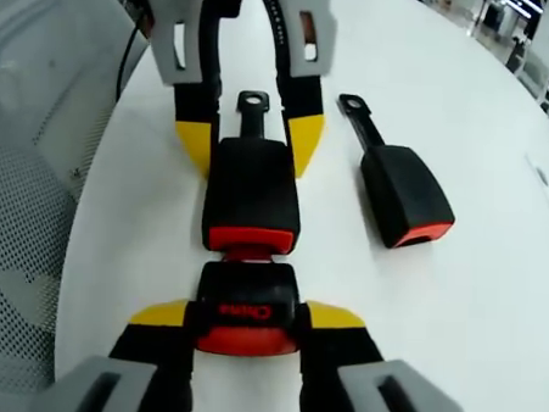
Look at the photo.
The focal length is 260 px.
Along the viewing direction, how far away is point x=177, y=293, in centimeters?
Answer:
13 cm
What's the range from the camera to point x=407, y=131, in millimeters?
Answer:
226 mm
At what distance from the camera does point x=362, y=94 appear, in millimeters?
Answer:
248 mm
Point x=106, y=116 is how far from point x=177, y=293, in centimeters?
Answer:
20 cm
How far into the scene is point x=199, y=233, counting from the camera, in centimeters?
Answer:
15 cm
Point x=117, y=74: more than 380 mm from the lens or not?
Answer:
Nope
